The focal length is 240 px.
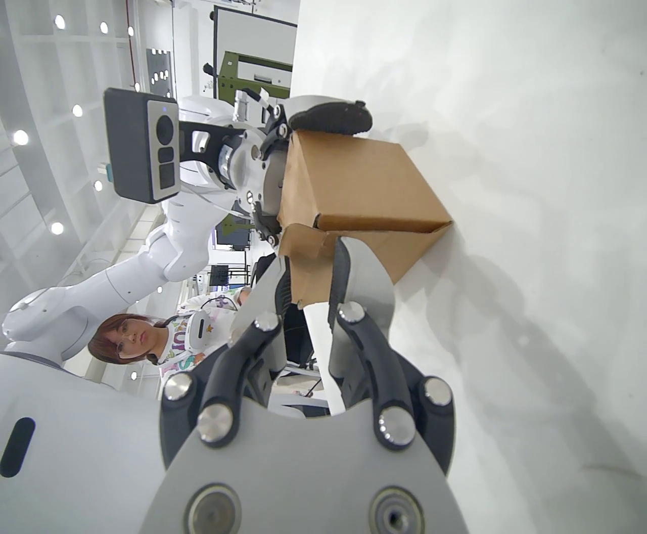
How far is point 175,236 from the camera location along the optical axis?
40.5cm

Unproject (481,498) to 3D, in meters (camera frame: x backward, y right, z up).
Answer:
(-0.113, 0.087, -0.132)

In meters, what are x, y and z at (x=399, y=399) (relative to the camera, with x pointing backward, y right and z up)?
(-0.061, 0.021, -0.038)

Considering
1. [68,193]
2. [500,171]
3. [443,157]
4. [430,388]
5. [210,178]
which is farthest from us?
[68,193]

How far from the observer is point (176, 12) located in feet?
14.54

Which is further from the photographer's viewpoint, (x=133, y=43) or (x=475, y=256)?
(x=133, y=43)

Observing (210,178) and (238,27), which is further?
(238,27)

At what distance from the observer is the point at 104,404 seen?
1.133 ft

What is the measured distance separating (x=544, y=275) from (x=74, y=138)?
6296 millimetres

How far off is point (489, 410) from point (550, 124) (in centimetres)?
13.2

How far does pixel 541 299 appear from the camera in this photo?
92 mm

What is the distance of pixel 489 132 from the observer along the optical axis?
11.2 cm

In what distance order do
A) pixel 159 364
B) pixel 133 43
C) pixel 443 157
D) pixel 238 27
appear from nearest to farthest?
pixel 443 157, pixel 159 364, pixel 238 27, pixel 133 43

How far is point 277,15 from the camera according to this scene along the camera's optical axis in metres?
3.02

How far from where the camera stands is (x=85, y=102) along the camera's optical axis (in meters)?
4.08

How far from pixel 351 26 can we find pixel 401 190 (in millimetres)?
229

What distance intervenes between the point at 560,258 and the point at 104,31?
7313 mm

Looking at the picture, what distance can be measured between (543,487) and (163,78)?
7423mm

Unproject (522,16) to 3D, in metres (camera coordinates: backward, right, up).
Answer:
(-0.090, 0.088, 0.101)

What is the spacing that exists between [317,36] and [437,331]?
0.42 metres

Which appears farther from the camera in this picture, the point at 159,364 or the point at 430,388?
the point at 159,364

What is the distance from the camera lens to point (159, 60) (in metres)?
4.99

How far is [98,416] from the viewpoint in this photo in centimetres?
32.7
